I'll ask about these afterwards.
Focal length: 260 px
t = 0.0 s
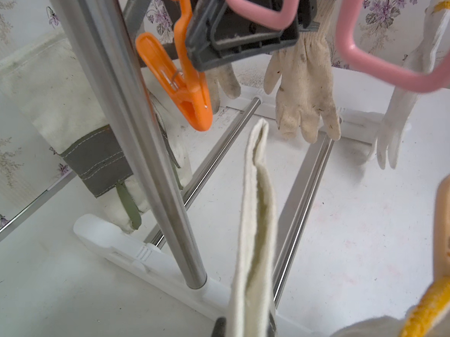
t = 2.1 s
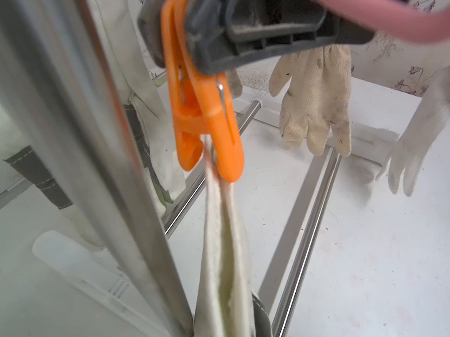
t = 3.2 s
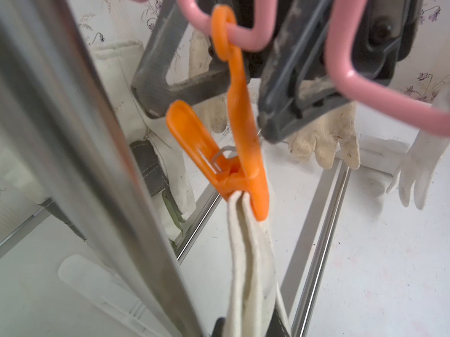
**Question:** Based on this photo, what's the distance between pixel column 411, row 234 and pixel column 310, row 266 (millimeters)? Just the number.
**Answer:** 157

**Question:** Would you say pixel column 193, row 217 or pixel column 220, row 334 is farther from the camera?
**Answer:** pixel column 193, row 217

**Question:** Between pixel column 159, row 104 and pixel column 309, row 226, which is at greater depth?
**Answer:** pixel column 309, row 226

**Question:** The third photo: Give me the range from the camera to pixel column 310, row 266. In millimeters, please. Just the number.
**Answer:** 324

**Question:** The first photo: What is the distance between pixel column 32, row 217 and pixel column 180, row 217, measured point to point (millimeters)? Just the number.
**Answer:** 364

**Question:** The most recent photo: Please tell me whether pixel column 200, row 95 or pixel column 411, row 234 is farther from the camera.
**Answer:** pixel column 411, row 234

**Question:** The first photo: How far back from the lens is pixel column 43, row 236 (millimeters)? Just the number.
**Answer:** 392

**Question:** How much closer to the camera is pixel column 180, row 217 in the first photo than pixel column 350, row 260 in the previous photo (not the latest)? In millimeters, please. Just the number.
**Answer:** 135

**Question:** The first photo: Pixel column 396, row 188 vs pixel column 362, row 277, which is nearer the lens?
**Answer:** pixel column 362, row 277

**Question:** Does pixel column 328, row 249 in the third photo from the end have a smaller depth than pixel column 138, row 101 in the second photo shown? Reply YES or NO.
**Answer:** NO.

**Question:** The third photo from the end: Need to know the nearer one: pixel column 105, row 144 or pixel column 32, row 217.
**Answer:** pixel column 105, row 144

